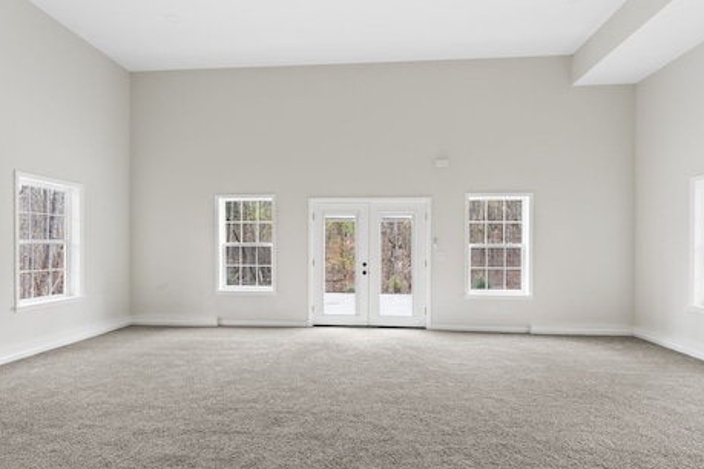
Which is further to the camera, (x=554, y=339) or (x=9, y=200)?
(x=554, y=339)

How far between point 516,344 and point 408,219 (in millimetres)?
2198

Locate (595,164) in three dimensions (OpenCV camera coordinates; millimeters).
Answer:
(3251, -923, 6133)

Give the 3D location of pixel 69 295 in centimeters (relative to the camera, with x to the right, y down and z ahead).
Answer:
(-345, 75, 558)

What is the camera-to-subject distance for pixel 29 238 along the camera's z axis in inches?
198

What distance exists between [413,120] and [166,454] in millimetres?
5175

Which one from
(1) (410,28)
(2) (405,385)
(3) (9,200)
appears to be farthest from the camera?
(1) (410,28)

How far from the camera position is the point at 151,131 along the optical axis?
22.0 ft

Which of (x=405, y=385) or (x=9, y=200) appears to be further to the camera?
(x=9, y=200)

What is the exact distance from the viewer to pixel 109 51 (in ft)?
19.9

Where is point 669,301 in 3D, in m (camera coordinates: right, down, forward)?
(3.74, 0.79, 5.36)

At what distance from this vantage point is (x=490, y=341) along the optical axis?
559 cm

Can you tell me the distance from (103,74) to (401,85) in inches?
156

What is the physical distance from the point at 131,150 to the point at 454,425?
595 cm

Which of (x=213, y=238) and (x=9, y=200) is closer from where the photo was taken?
(x=9, y=200)

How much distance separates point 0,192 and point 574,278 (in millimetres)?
6689

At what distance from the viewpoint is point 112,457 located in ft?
7.91

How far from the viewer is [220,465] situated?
7.62ft

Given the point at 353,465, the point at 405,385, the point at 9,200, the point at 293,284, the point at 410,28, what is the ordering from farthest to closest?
the point at 293,284 > the point at 410,28 > the point at 9,200 > the point at 405,385 > the point at 353,465

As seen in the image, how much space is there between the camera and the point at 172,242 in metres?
6.62

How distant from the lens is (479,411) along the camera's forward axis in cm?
315

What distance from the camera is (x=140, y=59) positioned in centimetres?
629

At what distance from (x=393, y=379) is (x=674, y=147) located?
14.0 ft
